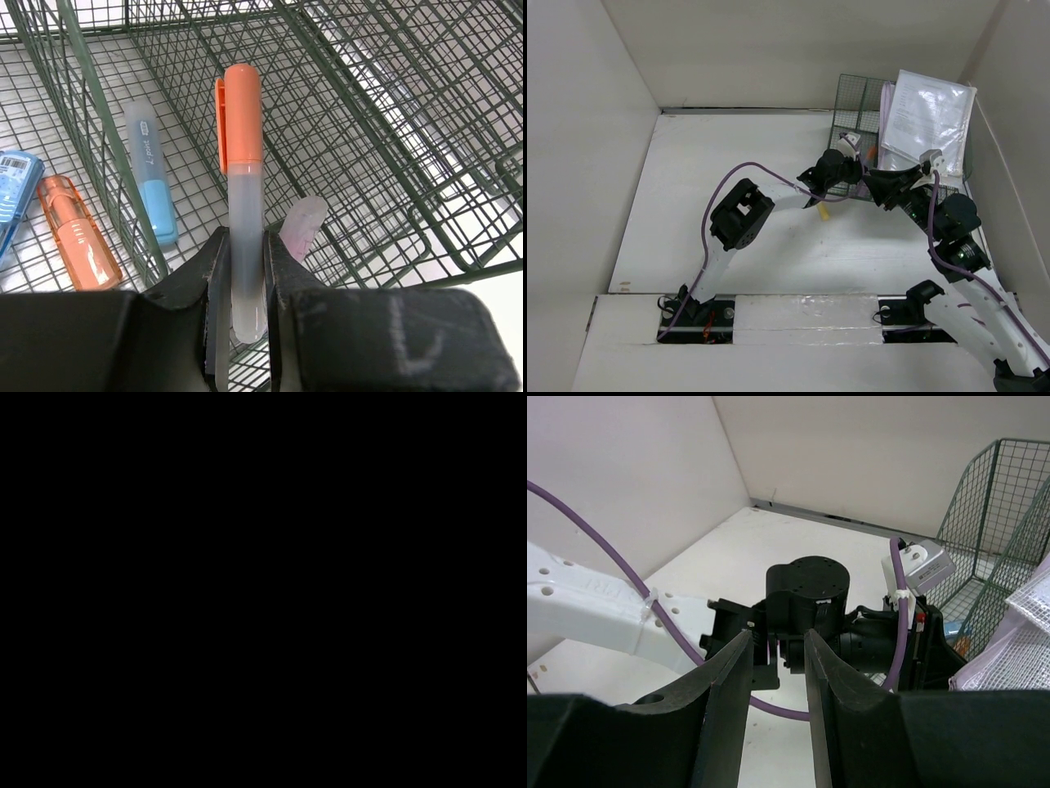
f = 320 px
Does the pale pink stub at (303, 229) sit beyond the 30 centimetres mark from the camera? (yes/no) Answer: No
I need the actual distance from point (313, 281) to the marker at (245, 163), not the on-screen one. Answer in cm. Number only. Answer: 6.3
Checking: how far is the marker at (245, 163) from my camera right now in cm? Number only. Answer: 13.2
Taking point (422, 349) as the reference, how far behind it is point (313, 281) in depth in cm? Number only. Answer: 5.6
